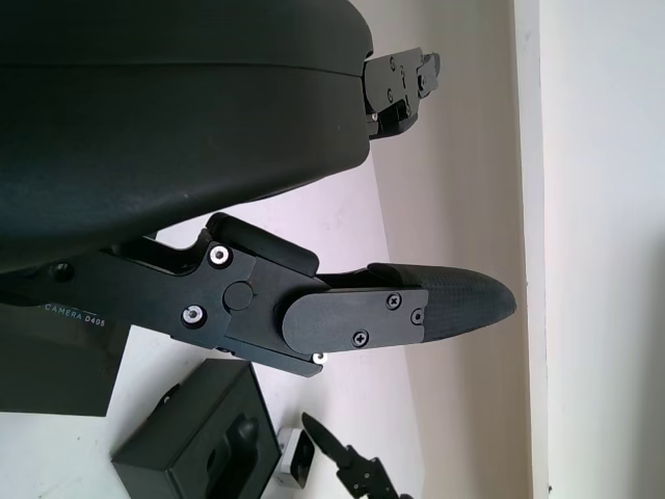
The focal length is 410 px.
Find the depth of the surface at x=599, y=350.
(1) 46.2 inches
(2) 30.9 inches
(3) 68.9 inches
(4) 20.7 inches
4
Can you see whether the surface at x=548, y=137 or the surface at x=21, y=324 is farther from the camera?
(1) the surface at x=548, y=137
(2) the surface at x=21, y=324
1
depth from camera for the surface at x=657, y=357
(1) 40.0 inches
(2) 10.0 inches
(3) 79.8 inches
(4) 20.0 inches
4
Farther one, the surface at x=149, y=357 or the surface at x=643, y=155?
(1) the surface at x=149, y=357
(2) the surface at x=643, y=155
2
